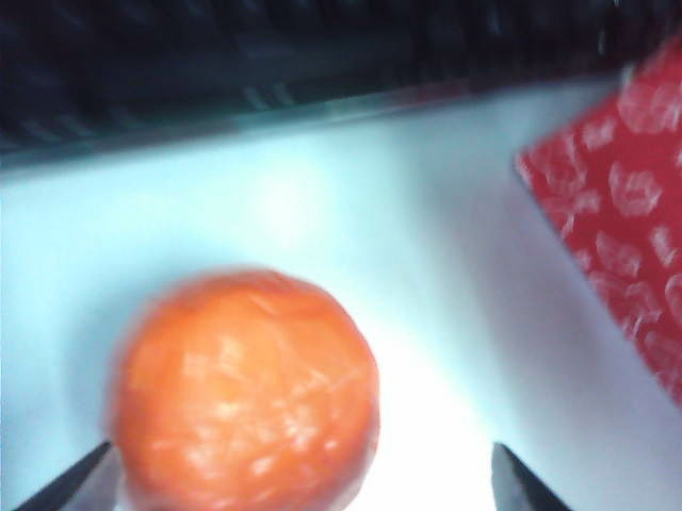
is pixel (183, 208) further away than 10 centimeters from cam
yep

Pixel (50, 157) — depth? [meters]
It's roughly 0.162 meters from the lens.

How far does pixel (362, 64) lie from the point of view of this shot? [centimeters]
The camera is 18.4 centimeters from pixel (362, 64).

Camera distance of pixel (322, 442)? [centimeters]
Estimated at 11.4 centimeters.

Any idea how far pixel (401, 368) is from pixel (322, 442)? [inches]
That's roughly 3.4 inches.

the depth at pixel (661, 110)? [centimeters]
Roughly 15.8 centimeters from the viewpoint.

